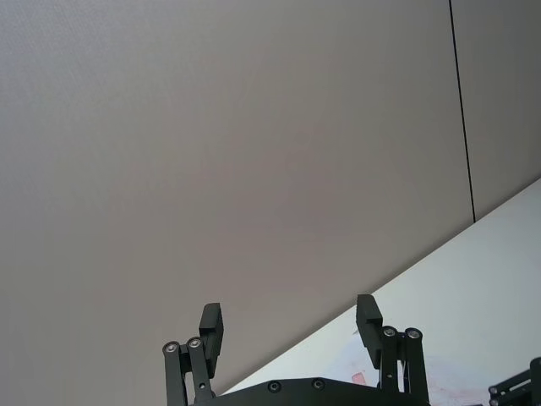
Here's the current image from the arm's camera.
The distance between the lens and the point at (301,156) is 38 centimetres.
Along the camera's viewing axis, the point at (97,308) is 30 centimetres out.
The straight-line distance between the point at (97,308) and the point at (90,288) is 2 centimetres.
